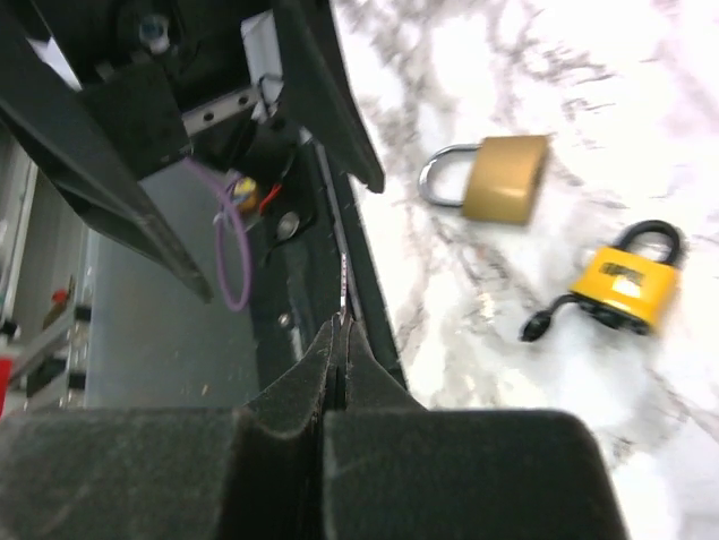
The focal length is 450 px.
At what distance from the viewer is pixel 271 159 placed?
47.8cm

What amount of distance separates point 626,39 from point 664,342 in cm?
21.4

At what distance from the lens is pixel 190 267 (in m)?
0.17

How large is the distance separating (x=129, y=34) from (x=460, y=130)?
27.3 centimetres

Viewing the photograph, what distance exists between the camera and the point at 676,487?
0.746ft

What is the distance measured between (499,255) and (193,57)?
234 millimetres

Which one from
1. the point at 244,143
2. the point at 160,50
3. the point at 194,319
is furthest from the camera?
the point at 194,319

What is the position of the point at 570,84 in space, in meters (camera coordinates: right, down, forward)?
(0.157, -0.138, 0.328)

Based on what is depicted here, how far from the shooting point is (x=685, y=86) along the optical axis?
0.913ft

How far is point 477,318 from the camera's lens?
1.056ft

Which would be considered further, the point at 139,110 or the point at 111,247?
the point at 111,247

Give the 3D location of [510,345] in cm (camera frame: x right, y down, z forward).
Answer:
(10.3, 5.2, 30.2)

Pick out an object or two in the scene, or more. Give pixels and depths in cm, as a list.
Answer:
- larger brass padlock [506,178]: 31.4 cm

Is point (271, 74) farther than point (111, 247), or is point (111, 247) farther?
point (111, 247)

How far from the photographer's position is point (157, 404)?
543 mm

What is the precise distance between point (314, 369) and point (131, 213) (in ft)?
0.33

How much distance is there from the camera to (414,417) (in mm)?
34

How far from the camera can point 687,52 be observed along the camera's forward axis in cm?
28.4
